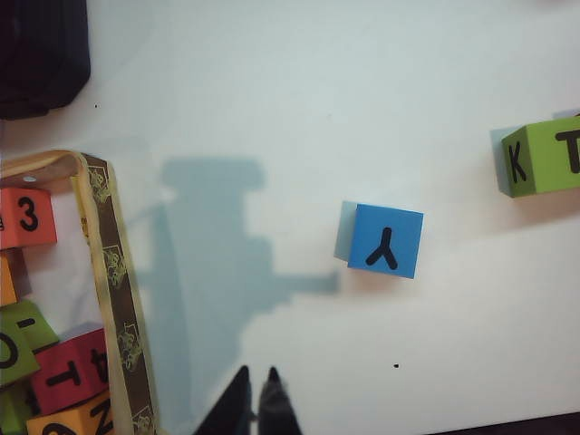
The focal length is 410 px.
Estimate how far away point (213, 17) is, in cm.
38.8
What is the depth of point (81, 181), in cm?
35.1
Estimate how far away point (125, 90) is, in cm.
39.8
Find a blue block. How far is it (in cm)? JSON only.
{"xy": [387, 233], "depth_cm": 31.1}
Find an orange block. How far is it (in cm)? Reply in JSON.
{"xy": [89, 419], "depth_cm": 35.1}
